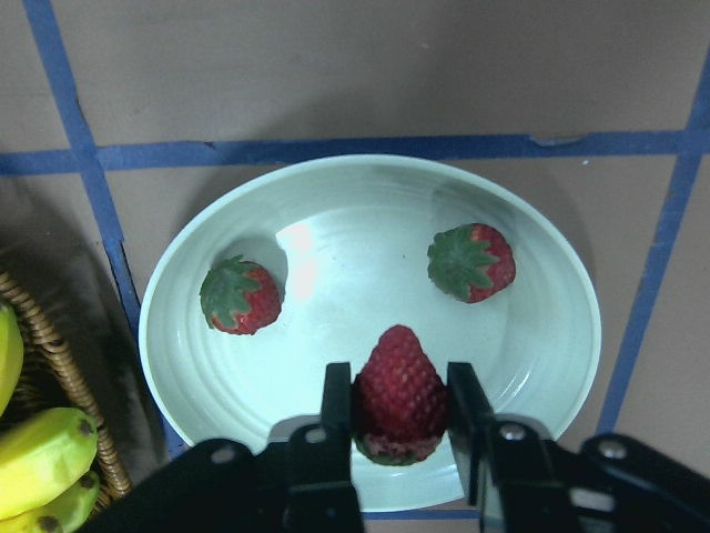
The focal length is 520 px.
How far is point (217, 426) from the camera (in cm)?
25.6
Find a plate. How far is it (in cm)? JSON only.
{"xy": [341, 228], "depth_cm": 21.0}
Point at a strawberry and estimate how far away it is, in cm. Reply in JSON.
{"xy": [397, 404], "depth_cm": 14.4}
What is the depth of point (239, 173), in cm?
20.7
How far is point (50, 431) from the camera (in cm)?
20.5
